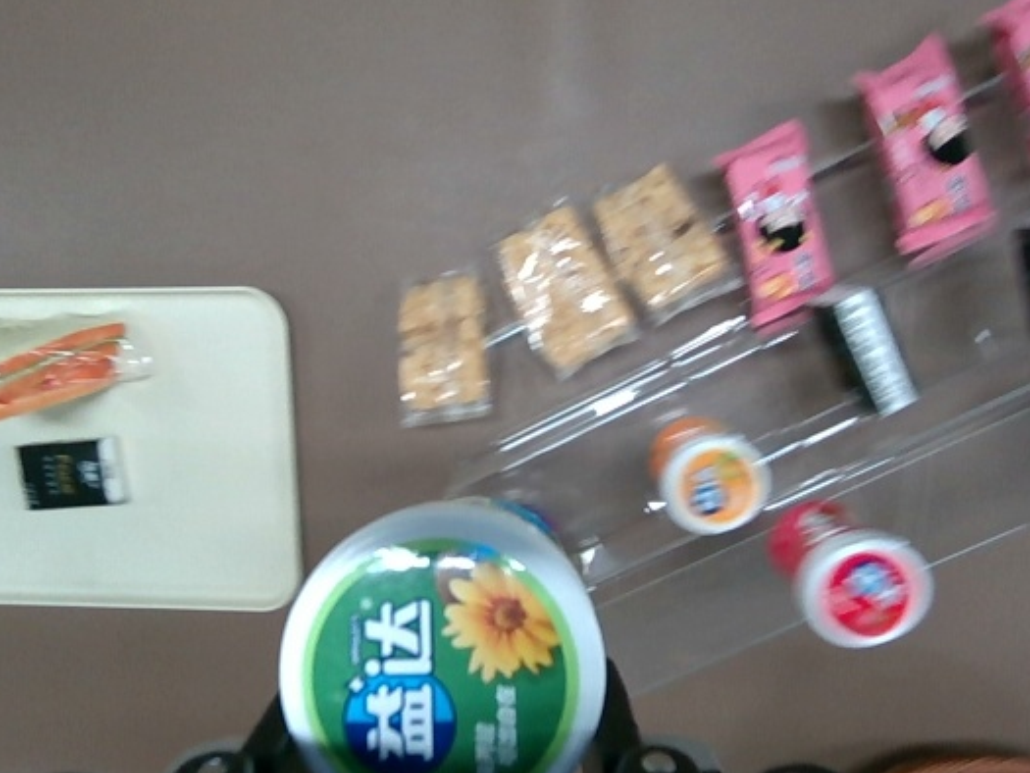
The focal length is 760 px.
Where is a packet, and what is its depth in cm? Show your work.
Pixel: (768, 171)
Opposite edges: (758, 139), (796, 309)
Apparent size = √((796 - 758)² + (309 - 139)²) = 174 px
Physical size ≈ 11.5 cm
Depth = focal length · physical size / apparent size = 760 · 11.5 / 174 = 50.2 cm
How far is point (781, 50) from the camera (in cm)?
53.9
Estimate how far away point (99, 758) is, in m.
0.674
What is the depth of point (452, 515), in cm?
12.5
